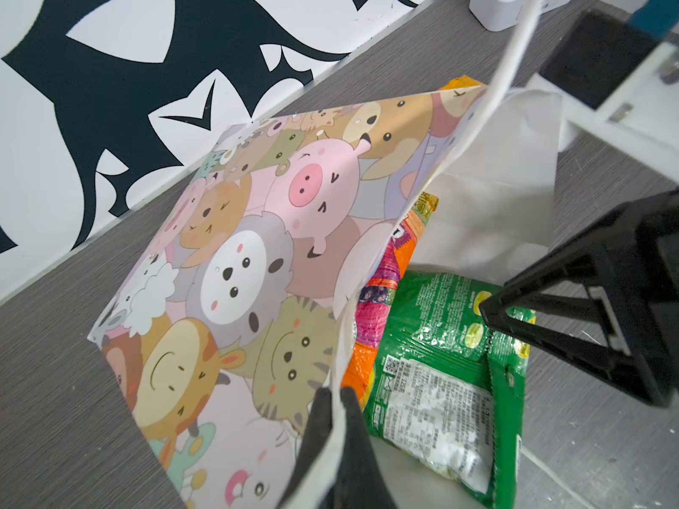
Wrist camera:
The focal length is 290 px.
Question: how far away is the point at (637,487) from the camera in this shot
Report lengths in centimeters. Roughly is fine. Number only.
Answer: 23

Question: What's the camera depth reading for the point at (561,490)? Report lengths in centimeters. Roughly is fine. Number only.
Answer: 24

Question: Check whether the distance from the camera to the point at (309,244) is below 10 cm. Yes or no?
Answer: no

